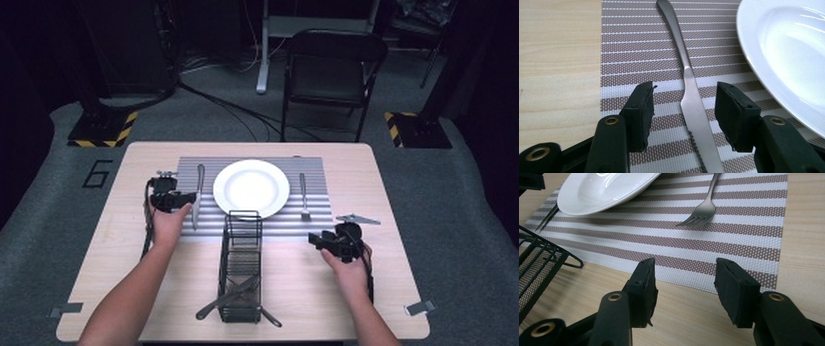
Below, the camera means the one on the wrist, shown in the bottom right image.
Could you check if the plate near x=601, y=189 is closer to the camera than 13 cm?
Nope
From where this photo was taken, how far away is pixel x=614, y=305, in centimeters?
~6.2 cm
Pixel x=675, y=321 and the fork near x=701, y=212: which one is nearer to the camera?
Pixel x=675, y=321
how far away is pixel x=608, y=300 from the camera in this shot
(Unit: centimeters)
~6.6 cm
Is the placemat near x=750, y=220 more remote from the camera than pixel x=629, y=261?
Nope
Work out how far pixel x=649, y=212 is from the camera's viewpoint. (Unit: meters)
~0.203 m
